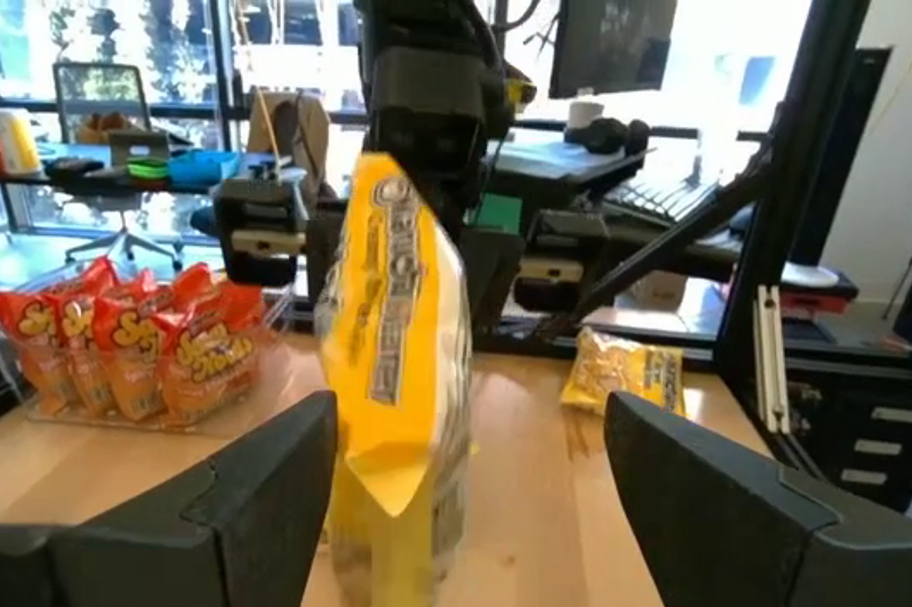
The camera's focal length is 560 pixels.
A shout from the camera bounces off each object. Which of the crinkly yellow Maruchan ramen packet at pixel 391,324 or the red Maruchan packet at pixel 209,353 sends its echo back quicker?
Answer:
the crinkly yellow Maruchan ramen packet
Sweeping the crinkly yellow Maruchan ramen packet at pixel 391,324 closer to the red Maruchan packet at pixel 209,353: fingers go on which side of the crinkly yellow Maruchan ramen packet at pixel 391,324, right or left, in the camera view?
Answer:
right
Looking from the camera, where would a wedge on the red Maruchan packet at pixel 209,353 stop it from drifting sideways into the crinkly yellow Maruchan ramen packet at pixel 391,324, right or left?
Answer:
right
